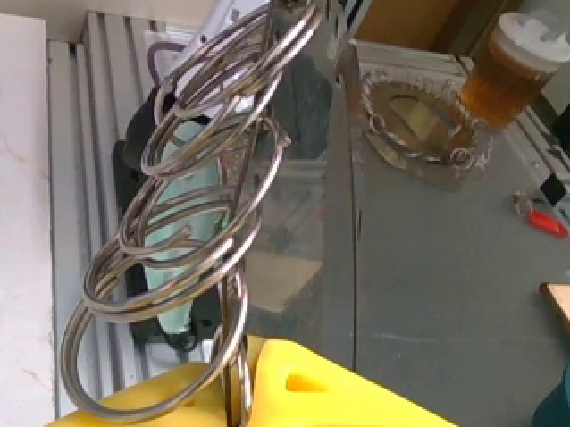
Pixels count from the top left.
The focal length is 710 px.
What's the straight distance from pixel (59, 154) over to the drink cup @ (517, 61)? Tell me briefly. Just about 51.5 cm.
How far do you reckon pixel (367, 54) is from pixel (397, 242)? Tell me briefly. Around 31.3 cm, point to point.
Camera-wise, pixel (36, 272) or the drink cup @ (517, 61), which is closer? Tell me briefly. Pixel (36, 272) is nearer the lens.
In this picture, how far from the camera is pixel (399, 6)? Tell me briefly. 112.4 cm or so.
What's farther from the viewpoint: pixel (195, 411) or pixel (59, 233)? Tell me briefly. Pixel (59, 233) is farther.
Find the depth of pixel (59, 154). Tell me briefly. It's 59.7 cm away.
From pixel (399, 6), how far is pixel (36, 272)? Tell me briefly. About 80.9 cm apart.
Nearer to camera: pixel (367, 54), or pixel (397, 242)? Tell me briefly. It looks like pixel (397, 242) is nearer.
